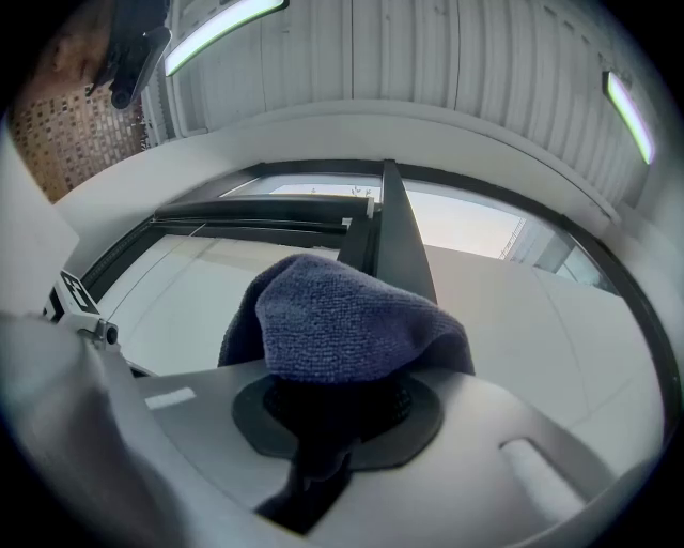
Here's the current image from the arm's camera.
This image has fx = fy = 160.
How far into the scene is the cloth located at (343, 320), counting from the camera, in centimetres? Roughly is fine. Approx. 6 centimetres
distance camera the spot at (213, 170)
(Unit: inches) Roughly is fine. Approx. 27 inches
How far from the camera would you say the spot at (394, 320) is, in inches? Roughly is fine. Approx. 3 inches
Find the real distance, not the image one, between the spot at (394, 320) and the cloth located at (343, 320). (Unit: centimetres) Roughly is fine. Approx. 2 centimetres
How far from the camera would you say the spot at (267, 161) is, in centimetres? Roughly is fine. Approx. 104 centimetres
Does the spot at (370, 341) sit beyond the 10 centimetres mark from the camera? Nope
